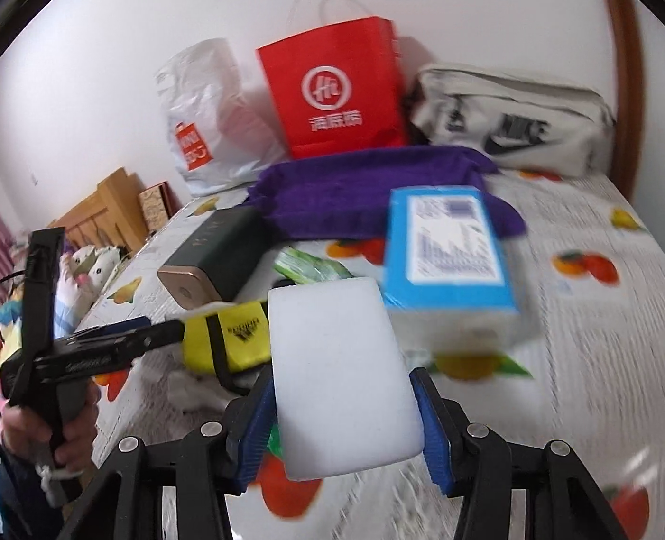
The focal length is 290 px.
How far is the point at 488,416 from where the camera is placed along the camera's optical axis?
153mm

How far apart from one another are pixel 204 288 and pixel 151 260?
27.7 cm

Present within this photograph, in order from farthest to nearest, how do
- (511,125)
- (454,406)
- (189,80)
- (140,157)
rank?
(140,157) → (189,80) → (511,125) → (454,406)

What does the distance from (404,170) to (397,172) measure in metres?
0.013

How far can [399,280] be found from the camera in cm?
19.1

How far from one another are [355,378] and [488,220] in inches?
7.40

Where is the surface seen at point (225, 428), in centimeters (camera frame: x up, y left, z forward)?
(-4.5, 3.2, 7.1)

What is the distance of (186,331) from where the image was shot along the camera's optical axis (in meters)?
0.207

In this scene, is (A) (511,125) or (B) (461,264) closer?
(B) (461,264)

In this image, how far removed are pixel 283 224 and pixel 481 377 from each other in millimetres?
269

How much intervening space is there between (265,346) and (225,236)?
0.147 meters

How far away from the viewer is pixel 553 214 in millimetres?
295

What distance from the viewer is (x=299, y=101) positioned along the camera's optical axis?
0.473 m

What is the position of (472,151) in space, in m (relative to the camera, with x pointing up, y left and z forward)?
(0.189, -0.212, 0.391)

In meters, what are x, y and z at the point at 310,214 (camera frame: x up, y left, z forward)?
(0.065, 0.025, 0.334)

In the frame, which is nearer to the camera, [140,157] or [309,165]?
[309,165]

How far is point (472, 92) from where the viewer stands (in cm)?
36.2

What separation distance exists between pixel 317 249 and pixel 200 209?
35.3 cm

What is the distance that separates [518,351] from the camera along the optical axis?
0.182m

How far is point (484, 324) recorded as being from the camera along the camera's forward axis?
0.549 ft

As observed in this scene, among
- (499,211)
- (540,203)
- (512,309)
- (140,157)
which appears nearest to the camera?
(512,309)

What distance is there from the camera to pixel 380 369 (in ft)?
0.336

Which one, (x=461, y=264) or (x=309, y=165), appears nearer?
(x=461, y=264)
